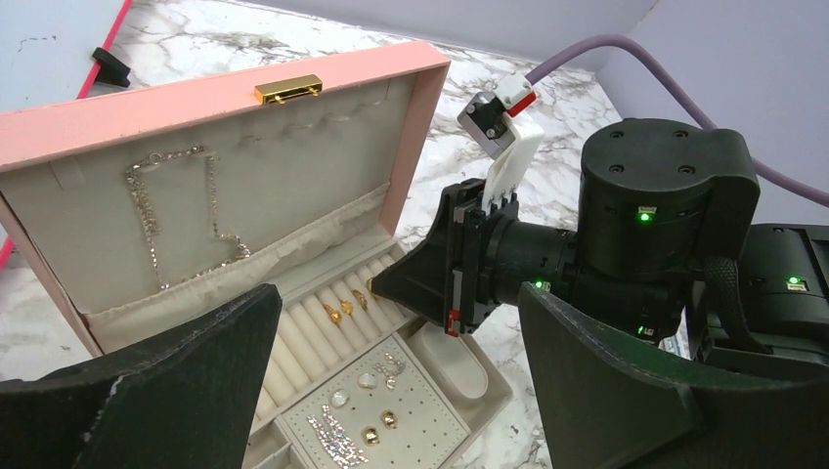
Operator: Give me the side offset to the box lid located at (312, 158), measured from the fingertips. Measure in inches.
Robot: Left by 2.3 inches.
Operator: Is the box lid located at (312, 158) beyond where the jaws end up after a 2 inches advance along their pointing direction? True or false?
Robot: True.
